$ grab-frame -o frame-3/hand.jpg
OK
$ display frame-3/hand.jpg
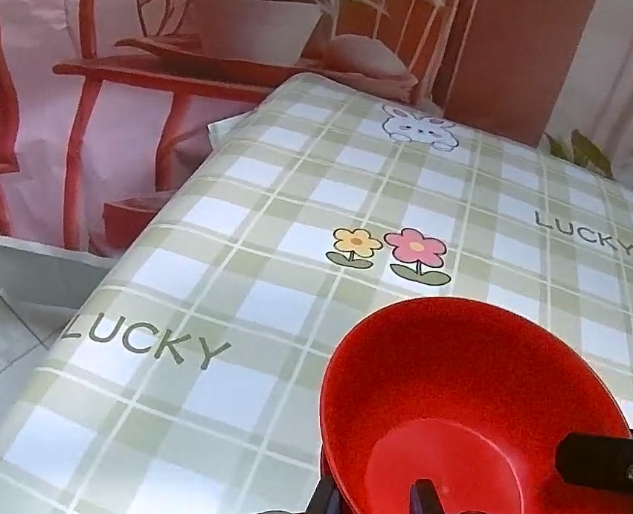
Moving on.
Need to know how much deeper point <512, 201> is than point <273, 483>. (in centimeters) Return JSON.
{"result_cm": 20.6}
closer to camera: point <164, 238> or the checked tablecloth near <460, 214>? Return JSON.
{"result": "point <164, 238>"}
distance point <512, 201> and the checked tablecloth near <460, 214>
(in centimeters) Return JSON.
{"result_cm": 5.9}
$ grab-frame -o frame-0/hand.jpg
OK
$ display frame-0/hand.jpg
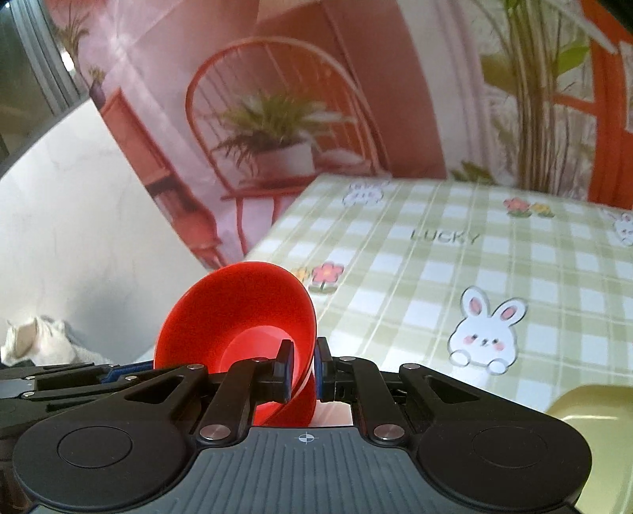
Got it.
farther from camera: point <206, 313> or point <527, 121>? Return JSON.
{"result": "point <527, 121>"}
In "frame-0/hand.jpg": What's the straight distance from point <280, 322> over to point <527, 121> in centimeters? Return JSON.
{"result_cm": 47.1}
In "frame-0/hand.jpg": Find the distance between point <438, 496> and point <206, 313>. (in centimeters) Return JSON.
{"result_cm": 17.6}
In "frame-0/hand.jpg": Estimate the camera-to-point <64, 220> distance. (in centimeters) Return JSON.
{"result_cm": 82.5}
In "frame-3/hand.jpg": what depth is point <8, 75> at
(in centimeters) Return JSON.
{"result_cm": 58.0}
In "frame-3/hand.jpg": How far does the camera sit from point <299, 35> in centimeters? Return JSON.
{"result_cm": 54.6}
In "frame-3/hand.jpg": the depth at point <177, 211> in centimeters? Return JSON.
{"result_cm": 34.2}
